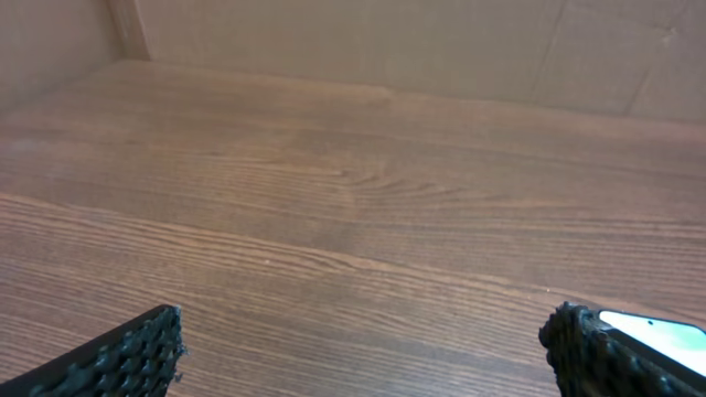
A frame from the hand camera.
Input: How much more forward travel do the fingers need to be level with the phone? No need to be exact. Tell me briefly.
Output: Estimated 4 inches.
Input: to point at the phone how must the gripper move in left right and up down
No need to be exact. Tell me briefly.
Output: Move 9 inches right and 5 inches down.
